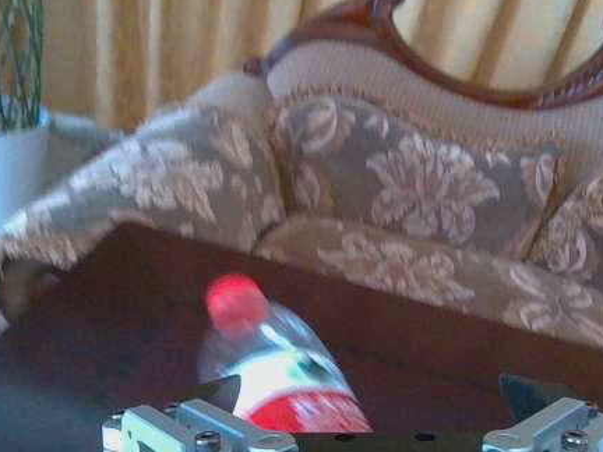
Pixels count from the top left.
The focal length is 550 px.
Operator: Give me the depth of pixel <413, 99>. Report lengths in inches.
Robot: 54.3 in
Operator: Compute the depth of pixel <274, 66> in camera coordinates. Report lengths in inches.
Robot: 58.4 in
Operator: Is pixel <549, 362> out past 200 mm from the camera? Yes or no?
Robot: yes
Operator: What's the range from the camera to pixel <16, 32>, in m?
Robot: 1.656 m
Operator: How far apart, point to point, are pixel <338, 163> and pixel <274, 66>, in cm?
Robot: 38.8 cm
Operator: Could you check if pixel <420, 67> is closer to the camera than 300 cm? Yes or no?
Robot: yes
